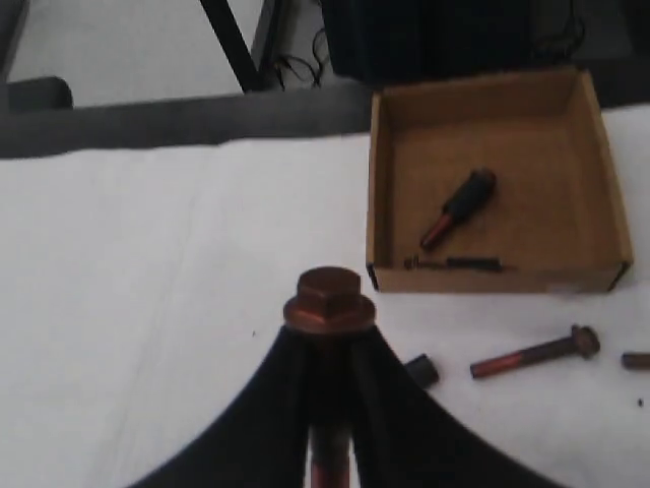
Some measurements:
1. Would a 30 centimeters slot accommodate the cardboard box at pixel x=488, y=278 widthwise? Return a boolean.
True
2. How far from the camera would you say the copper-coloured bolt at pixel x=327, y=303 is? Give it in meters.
0.100
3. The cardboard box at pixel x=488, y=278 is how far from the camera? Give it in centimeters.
29.2
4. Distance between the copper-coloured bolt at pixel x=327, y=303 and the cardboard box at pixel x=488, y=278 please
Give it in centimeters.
21.5
